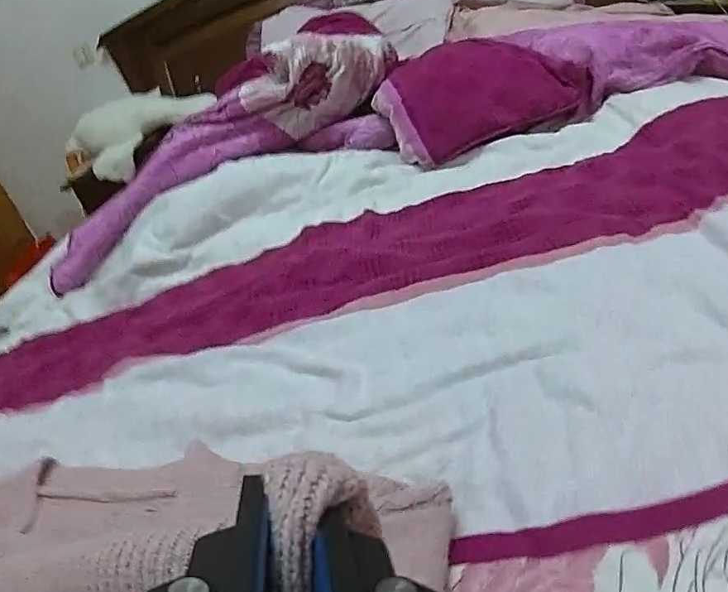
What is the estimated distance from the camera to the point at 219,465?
0.893ft

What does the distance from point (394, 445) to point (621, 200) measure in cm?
27.2

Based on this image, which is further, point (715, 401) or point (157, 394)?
point (157, 394)

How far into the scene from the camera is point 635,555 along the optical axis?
0.538ft

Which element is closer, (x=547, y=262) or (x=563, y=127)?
(x=547, y=262)

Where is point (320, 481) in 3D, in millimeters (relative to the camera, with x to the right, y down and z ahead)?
(-9, 40, 104)

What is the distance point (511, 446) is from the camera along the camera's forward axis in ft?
0.762

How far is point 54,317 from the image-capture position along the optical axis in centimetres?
61.7

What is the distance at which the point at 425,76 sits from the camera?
23.02 inches

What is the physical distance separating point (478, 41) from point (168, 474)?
63.3cm

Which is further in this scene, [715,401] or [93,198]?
[93,198]

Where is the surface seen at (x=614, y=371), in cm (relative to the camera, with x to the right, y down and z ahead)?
(13.4, 3.5, 24.3)

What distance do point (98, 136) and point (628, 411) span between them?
6.368 ft

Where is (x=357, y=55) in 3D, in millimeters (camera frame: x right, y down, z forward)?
(3, -360, 701)

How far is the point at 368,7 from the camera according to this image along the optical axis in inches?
58.27

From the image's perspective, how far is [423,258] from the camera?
1.309 feet

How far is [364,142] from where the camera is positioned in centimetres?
65.1

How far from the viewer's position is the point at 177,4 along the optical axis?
1.584 m

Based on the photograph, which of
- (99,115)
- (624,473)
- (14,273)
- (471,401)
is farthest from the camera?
(14,273)

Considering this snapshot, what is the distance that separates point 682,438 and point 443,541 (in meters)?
0.123

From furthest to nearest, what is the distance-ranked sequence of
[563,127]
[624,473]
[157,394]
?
[563,127], [157,394], [624,473]

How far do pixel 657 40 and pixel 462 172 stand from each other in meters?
0.318

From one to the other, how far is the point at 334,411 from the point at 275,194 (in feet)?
1.220
